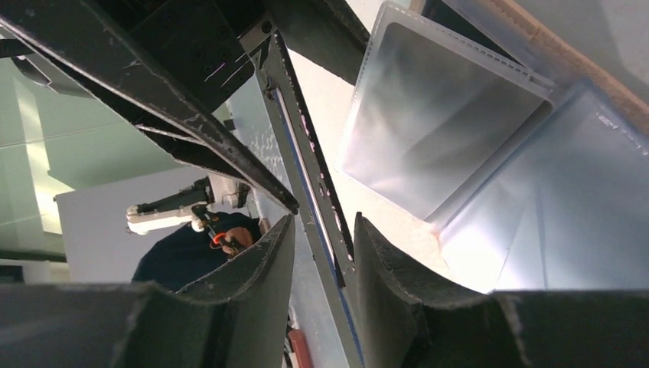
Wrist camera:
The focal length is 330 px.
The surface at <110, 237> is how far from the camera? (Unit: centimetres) 180.9 cm
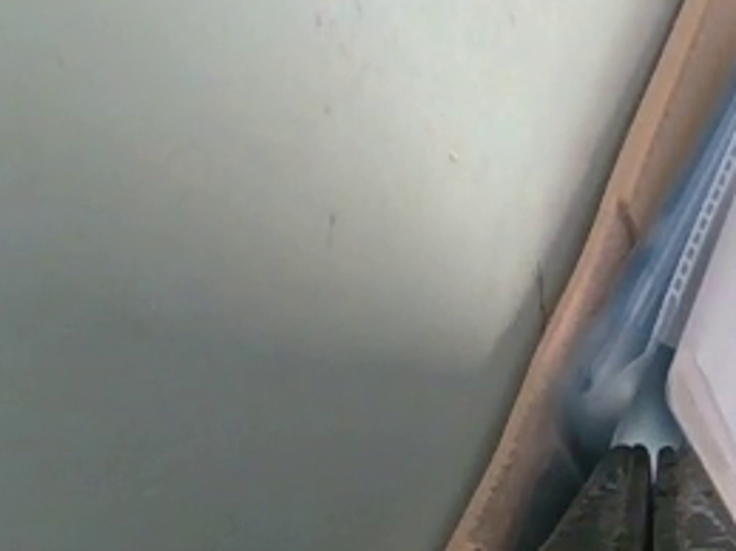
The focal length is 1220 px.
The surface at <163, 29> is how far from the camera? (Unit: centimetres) 9.1 cm
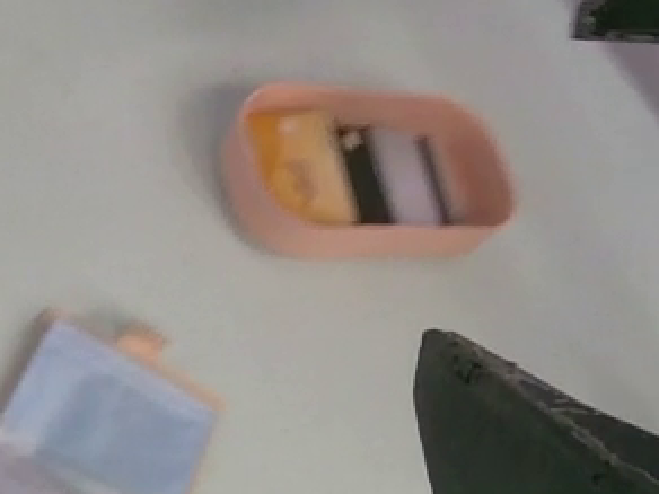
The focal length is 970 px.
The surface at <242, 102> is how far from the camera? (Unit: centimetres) 61.8 cm
